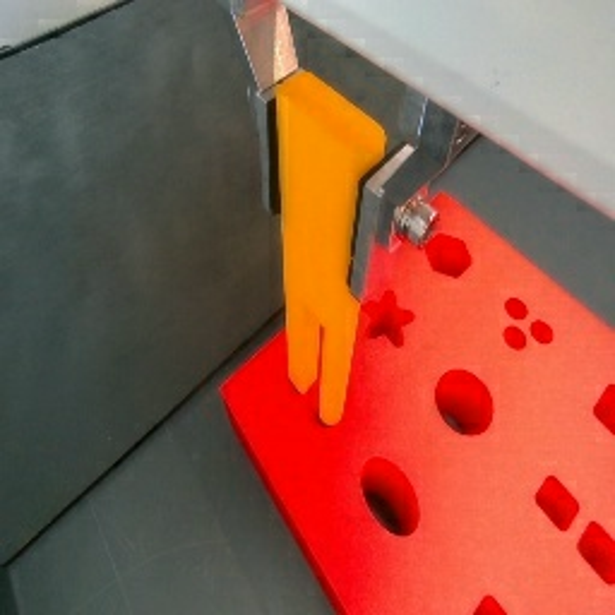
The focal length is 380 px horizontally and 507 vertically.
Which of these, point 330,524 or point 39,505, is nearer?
point 330,524

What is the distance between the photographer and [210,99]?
29.4cm

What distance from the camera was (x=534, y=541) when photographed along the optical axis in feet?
0.66

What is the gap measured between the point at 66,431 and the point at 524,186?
0.46m

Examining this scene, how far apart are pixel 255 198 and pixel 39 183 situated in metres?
0.15

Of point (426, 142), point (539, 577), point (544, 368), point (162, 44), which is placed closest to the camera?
point (426, 142)

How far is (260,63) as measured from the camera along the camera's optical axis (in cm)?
11.9

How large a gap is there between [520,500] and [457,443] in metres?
0.04

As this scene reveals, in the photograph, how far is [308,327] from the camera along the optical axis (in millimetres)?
199

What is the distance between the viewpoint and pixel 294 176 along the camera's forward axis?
0.14m

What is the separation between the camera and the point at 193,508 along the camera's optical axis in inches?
10.42

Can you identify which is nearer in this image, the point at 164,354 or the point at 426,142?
the point at 426,142

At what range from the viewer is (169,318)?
0.29 metres

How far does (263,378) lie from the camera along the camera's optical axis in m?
0.25

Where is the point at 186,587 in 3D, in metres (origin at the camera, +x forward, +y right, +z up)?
(0.242, -0.074, -0.135)

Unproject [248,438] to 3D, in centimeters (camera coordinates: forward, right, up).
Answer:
(23.5, -3.2, -6.0)

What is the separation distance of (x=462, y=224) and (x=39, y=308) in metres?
0.32

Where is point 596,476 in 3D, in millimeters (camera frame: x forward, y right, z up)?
(215, 171, -72)

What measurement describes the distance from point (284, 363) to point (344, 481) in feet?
0.23

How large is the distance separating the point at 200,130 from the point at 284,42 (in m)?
0.19

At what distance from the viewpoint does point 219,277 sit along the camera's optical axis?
0.30 meters

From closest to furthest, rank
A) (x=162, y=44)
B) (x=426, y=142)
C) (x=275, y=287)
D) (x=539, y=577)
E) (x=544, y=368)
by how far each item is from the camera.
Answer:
1. (x=426, y=142)
2. (x=539, y=577)
3. (x=544, y=368)
4. (x=162, y=44)
5. (x=275, y=287)

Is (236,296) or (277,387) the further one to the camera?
(236,296)
